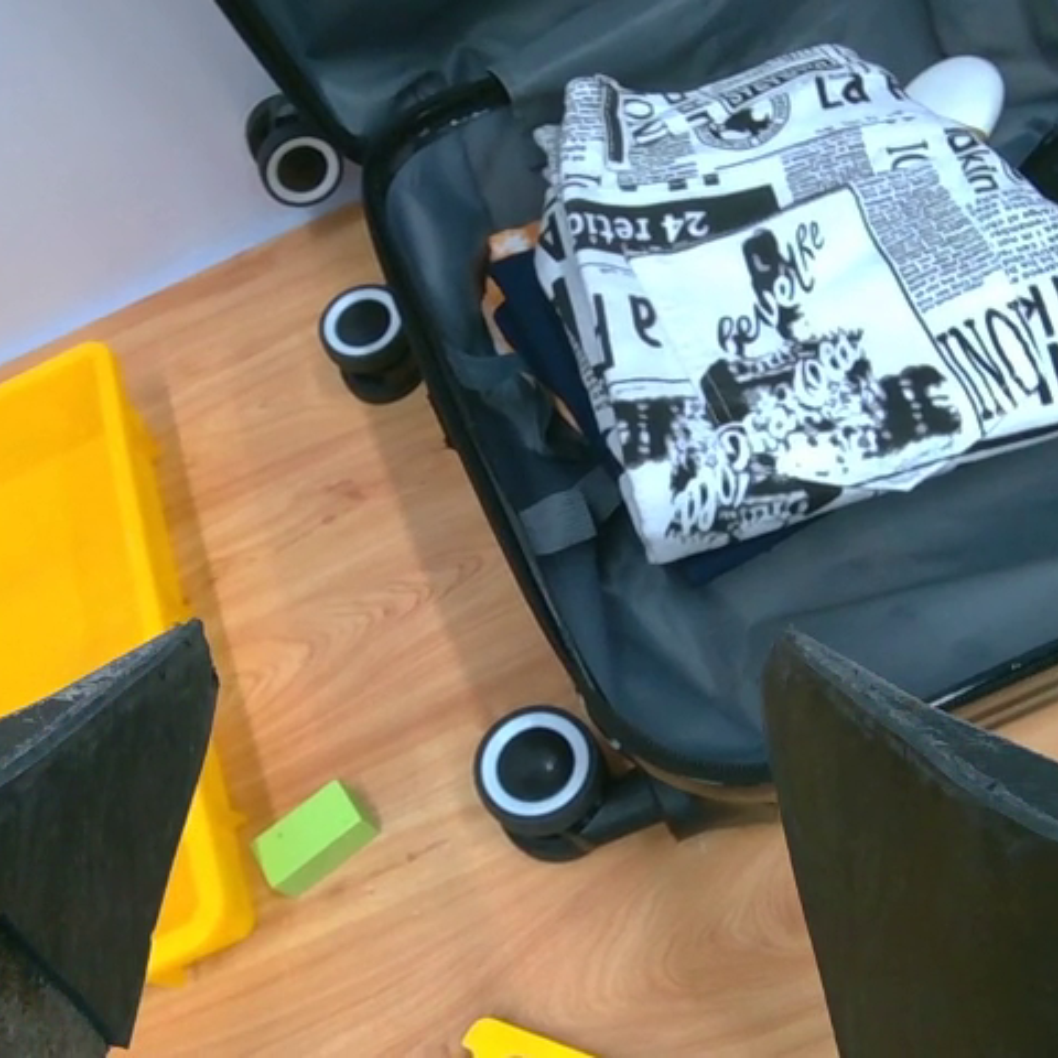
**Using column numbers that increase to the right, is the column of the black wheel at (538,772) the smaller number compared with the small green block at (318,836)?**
no

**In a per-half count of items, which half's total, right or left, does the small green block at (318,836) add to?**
left

